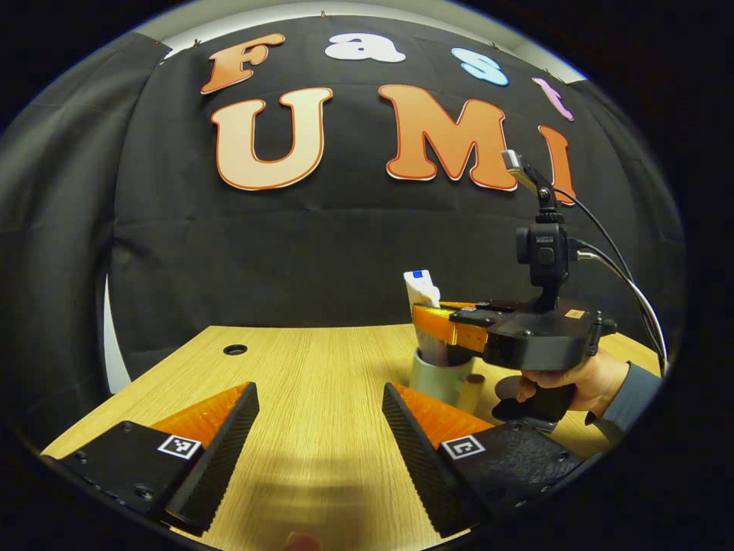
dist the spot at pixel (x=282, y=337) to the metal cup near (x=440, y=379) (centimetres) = 44.2
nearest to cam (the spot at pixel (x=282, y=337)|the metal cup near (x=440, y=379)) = metal cup near (x=440, y=379)
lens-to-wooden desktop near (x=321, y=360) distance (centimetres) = 47.6
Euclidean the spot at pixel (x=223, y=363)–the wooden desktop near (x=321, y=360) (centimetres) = 21.3
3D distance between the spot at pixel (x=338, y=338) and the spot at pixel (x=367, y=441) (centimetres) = 35.2
